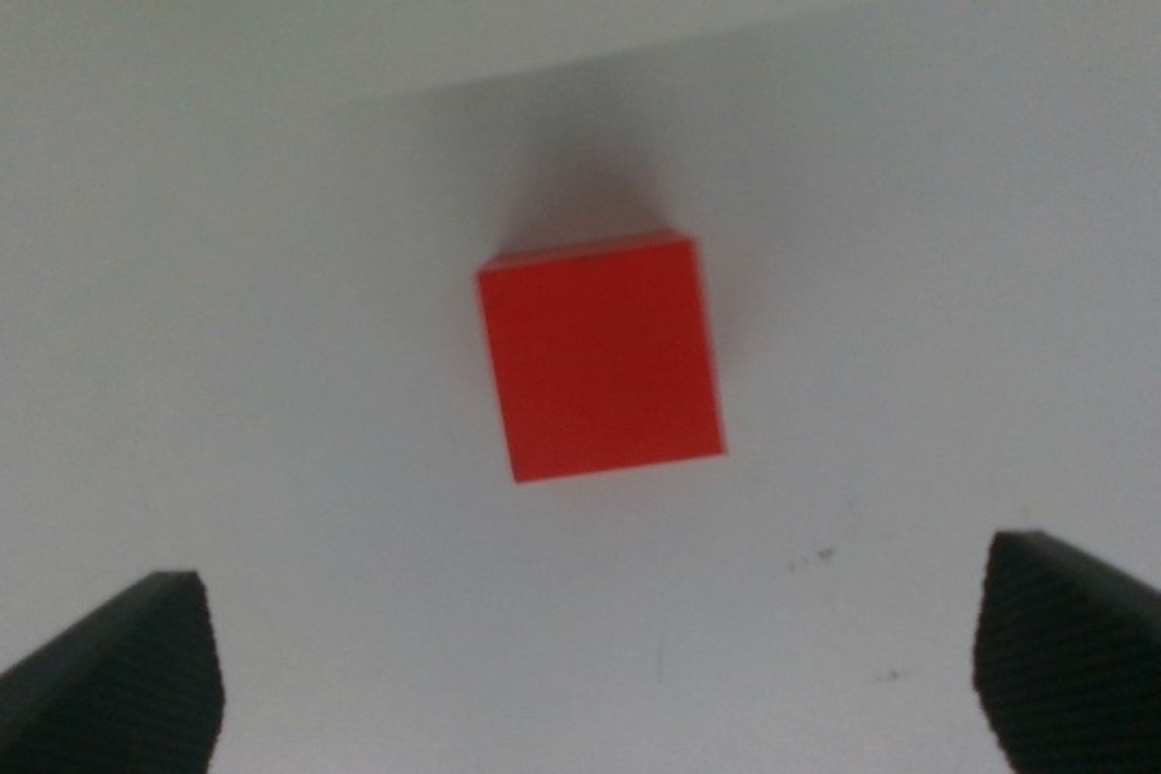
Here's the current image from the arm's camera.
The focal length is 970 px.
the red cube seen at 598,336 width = 47mm
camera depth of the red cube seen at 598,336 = 210mm
